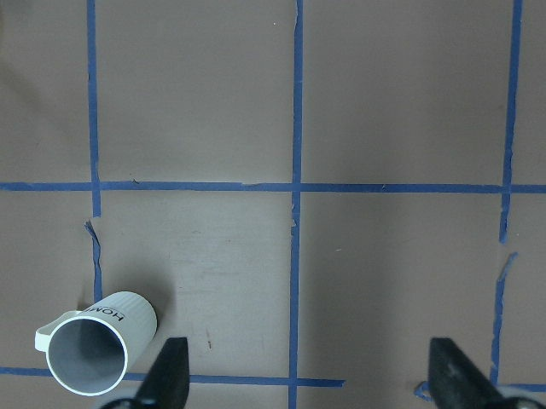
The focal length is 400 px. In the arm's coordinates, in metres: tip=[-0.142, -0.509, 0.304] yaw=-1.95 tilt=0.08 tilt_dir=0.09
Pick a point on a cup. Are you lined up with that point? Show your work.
Cup: at (91, 345)
Going straight down, the gripper lands at: (298, 244)
Offset right in the image ≈ -0.236 m
Offset up in the image ≈ -0.107 m
Image right, in the arm's axes = (cos(yaw), sin(yaw)) = (cos(-1.95), sin(-1.95)) = (-0.370, -0.929)
Image up, in the arm's axes = (-sin(yaw), cos(yaw)) = (0.929, -0.370)
Move = offset right × image right + offset up × image up = -0.236 × (-0.370, -0.929) + (-0.107) × (0.929, -0.370) = (-0.012, 0.259) m
Goal = tip + move = (-0.142, -0.509) + (-0.012, 0.259) = (-0.154, -0.250) m
Distance to move = √((-0.012)² + 0.259²) = 0.259 m
Lined up (within 0.02 m)? 0.259 ≥ 0.02, so no
